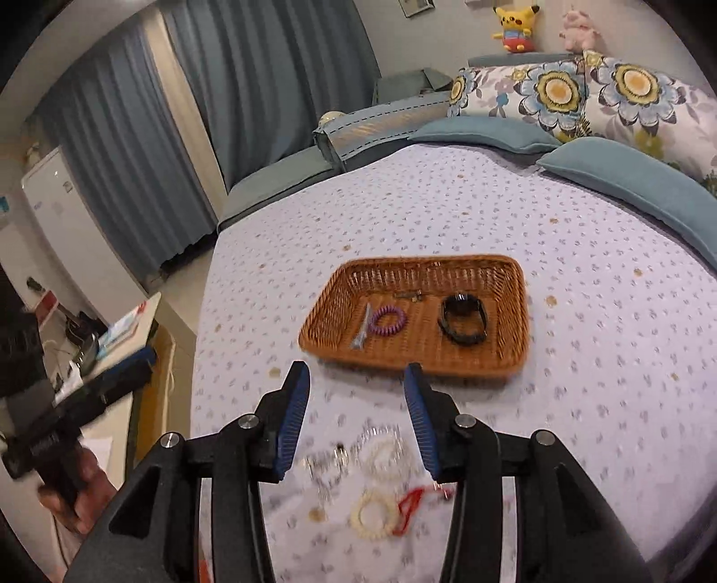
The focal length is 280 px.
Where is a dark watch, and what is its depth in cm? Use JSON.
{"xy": [461, 304], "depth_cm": 33.8}
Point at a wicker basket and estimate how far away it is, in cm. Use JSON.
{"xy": [494, 278], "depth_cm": 36.5}
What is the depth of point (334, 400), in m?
0.343
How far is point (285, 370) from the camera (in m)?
0.401
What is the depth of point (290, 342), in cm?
44.5
